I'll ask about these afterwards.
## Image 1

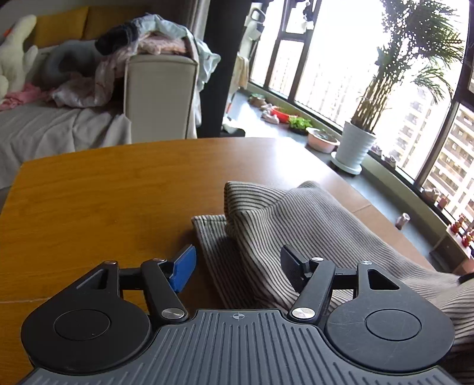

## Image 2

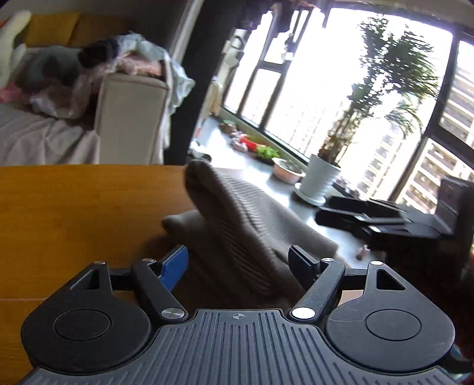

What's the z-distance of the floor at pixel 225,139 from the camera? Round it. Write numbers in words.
One hundred ten inches.
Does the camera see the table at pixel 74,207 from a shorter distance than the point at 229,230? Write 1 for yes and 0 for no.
0
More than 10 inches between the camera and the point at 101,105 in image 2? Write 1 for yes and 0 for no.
1
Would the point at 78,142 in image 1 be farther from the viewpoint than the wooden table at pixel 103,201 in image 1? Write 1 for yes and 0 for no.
1
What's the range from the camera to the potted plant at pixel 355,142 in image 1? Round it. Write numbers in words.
Sixty-three inches.
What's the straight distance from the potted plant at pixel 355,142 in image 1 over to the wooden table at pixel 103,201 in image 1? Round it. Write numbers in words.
Seventy-two inches.
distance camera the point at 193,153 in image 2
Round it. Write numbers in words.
Seventy inches.
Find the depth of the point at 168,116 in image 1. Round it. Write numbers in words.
Twenty-eight inches.
